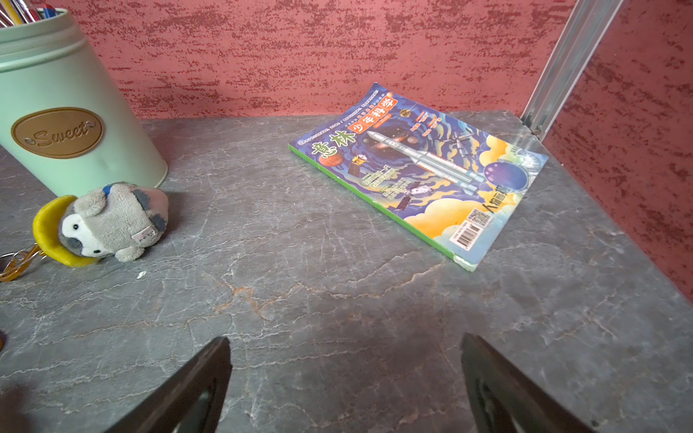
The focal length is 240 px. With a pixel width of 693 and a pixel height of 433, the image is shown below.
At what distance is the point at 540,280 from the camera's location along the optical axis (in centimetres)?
20.2

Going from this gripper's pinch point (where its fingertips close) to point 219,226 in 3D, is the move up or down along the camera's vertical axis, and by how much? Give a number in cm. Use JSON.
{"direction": "up", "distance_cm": 3.7}

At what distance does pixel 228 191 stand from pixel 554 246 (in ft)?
1.116

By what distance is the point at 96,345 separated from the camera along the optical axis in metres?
0.179

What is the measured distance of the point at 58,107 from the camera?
0.670ft

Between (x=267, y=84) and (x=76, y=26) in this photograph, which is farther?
(x=267, y=84)

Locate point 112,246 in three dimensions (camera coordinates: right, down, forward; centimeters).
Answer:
(-19.7, 2.8, 20.8)

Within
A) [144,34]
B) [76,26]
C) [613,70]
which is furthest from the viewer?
[144,34]

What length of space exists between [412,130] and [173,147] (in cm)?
34.4

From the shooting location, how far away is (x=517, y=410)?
0.217 feet

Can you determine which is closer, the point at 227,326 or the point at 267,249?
the point at 227,326

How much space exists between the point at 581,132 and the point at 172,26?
0.609 meters

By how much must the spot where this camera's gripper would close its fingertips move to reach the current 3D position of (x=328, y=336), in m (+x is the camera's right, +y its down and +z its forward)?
(-0.011, 0.035, 0.083)

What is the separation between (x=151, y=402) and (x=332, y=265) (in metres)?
0.159

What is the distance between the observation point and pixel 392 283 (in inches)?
8.05

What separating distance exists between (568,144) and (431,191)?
281mm

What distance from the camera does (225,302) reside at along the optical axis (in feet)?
0.650

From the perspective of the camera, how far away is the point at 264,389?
158 millimetres

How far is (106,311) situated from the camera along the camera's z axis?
19.6cm

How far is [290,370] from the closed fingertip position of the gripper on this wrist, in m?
0.093

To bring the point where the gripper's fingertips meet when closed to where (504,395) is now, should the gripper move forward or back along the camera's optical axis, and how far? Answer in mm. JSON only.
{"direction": "back", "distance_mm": 24}

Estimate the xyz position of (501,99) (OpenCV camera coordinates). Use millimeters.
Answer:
(270, -176, 410)

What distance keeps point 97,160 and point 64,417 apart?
0.200 meters

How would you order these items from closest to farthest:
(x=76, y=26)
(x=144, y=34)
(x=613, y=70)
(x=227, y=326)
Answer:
(x=227, y=326) < (x=76, y=26) < (x=613, y=70) < (x=144, y=34)

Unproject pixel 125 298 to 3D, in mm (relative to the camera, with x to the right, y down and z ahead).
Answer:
(-181, 68, 203)

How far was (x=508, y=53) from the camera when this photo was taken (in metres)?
0.365
